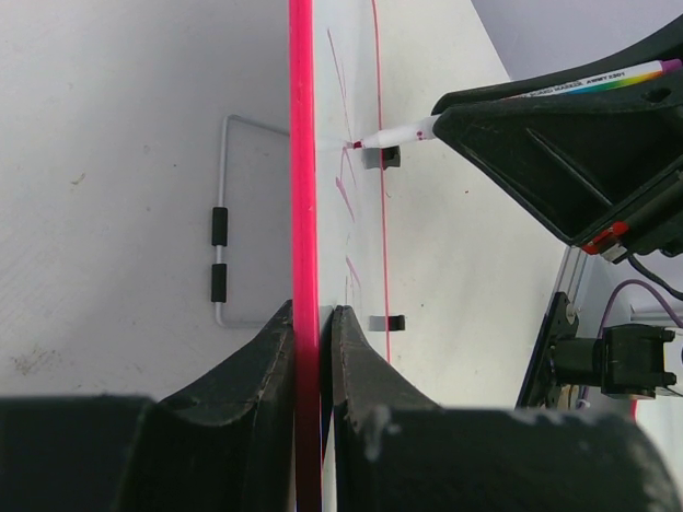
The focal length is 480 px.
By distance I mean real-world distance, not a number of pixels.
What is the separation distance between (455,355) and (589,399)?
12.39 inches

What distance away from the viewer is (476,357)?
529 mm

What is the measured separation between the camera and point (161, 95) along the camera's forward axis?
0.308m

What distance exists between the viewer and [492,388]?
1.784ft

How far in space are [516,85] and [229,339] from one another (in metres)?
0.232

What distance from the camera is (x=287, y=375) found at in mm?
94

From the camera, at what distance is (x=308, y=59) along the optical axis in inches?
4.69

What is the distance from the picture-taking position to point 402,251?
460 millimetres

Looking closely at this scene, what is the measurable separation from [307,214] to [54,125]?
0.222 m

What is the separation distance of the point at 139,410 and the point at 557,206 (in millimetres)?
207

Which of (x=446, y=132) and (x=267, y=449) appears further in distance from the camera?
(x=446, y=132)

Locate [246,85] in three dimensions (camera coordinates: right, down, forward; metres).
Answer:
(-0.071, -0.128, 0.355)

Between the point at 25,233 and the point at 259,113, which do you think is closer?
the point at 25,233

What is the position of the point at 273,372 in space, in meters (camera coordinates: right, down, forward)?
(-0.013, 0.022, 0.089)

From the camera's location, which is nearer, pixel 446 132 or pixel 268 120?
pixel 446 132

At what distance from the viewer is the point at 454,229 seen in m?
0.526

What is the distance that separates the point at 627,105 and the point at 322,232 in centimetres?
13.1

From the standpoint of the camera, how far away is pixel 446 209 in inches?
20.43

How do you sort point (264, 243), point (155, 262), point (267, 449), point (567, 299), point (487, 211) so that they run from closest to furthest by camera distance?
point (267, 449) < point (155, 262) < point (264, 243) < point (487, 211) < point (567, 299)

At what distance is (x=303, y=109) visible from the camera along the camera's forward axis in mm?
118

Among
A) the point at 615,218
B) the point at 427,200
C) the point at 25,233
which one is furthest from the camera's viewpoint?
the point at 427,200

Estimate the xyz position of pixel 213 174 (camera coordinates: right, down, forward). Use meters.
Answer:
(-0.089, -0.057, 0.329)

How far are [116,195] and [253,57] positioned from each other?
15.7 centimetres
